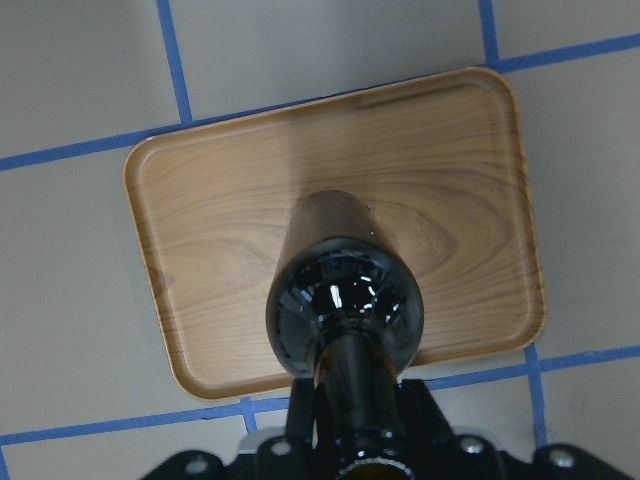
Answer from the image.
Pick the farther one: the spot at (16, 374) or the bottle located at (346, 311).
spot at (16, 374)
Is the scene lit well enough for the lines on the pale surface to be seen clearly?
Yes, the lighting is sufficient for the blue lines to be seen clearly.
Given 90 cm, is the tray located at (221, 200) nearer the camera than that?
Yep.
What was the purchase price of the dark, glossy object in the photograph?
The purchase price cannot be determined from the photograph.
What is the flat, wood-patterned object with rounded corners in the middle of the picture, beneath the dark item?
A tray.
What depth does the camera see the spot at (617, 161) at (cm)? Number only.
35.8
